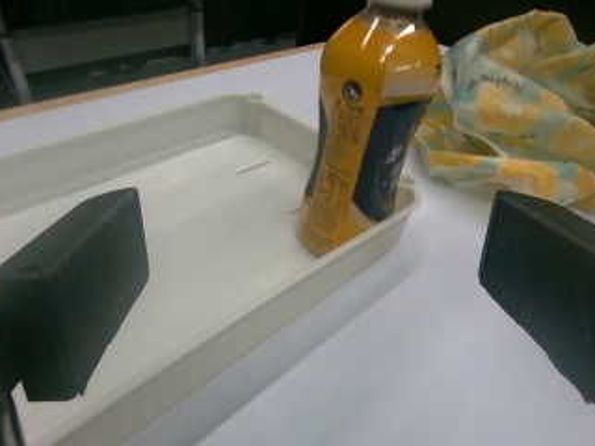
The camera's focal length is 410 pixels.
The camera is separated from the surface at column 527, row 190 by 0.294 m.
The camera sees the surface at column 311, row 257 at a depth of 0.268 m.
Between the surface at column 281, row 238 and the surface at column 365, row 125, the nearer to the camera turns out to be the surface at column 365, row 125.
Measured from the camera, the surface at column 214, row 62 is 2.369 m away.
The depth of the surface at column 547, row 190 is 0.290 m.
